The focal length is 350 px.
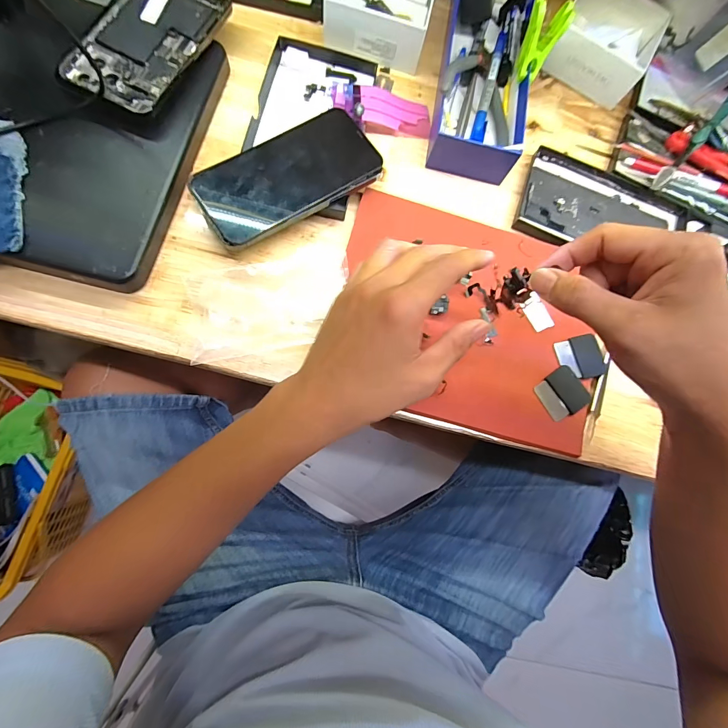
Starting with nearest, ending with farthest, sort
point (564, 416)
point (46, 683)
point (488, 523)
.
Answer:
point (46, 683) < point (564, 416) < point (488, 523)

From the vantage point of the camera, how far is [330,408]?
0.208m

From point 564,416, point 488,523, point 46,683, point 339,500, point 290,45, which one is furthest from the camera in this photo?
point 339,500

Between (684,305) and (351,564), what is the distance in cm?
39.6

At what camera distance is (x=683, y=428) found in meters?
0.212

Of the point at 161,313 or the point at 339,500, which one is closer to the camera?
the point at 161,313

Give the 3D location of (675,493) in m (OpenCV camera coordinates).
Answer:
(0.212, 0.088, 0.242)

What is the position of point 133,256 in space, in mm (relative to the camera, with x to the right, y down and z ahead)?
(-185, -86, 284)

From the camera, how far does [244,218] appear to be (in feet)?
0.963

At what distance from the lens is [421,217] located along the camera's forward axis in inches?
13.35

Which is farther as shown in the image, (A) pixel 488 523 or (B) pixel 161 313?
(A) pixel 488 523

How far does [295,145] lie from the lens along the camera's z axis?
0.312 metres

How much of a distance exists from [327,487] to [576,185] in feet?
2.821

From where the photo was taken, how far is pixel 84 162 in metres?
0.294

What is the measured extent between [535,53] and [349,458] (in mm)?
875

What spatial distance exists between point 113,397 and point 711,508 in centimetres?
53.6

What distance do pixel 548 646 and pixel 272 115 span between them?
1.241 metres

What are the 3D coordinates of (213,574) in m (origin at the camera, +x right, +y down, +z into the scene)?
(-0.166, 0.233, 0.393)

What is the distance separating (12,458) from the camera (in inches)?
26.87

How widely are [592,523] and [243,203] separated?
540mm

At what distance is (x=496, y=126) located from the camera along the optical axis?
1.211 ft

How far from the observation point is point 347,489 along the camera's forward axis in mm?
981

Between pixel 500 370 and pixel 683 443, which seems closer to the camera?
pixel 683 443
